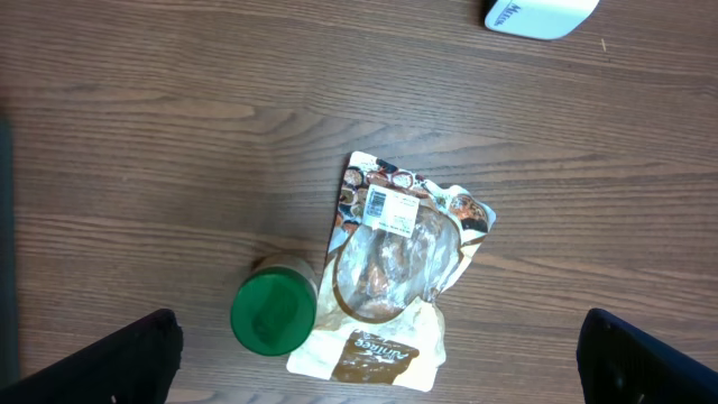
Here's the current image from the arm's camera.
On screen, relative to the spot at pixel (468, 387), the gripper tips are higher.
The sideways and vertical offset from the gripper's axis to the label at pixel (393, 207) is 3.0 cm to the right and 8.1 cm down.
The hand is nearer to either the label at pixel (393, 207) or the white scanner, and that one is the label.
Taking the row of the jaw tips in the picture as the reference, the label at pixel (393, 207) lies above it.
